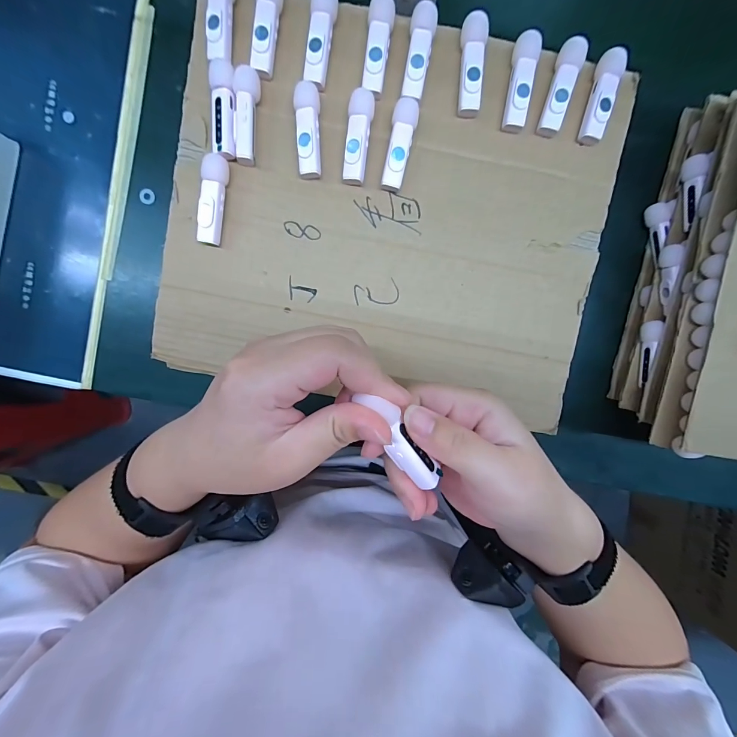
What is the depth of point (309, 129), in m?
0.253
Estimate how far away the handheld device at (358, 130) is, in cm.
26.2
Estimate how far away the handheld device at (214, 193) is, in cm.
26.5
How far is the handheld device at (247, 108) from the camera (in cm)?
25.9
